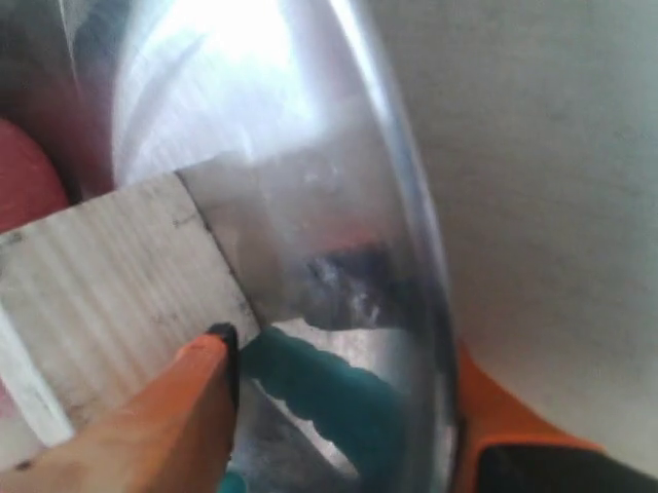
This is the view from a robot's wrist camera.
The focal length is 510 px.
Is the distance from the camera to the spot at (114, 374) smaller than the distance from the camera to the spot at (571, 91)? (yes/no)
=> No.
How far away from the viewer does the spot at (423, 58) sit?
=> That's 9.2 centimeters.
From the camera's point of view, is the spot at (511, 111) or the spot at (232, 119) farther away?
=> Farther: the spot at (232, 119)
